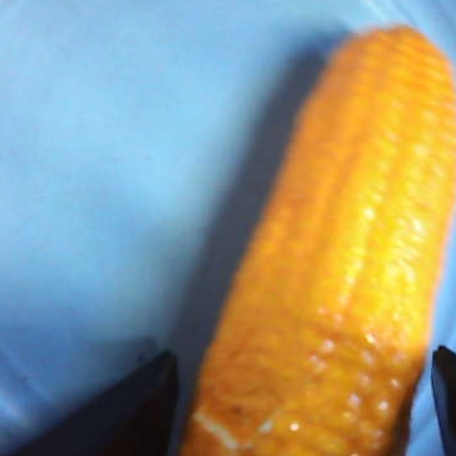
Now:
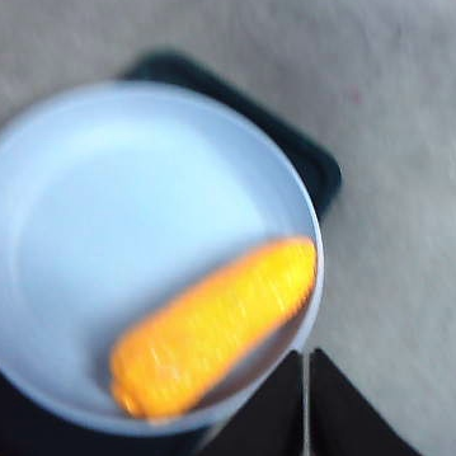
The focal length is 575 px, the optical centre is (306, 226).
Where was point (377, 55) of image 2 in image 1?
out of view
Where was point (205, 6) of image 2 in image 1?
out of view
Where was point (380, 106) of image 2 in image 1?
out of view
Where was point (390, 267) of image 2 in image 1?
hidden
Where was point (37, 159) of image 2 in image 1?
out of view
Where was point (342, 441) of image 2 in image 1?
on the gripper
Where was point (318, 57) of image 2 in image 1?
out of view
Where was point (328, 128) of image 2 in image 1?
out of view
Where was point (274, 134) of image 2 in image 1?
out of view
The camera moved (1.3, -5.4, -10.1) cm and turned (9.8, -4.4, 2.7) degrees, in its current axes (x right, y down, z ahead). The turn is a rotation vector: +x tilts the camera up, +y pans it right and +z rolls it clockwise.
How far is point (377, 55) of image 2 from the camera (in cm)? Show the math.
Match in image 1: out of view, so can't triangulate
Depth ≈ 48.8 cm
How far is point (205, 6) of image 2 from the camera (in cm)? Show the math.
Match in image 1: out of view, so can't triangulate
Depth ≈ 44.9 cm
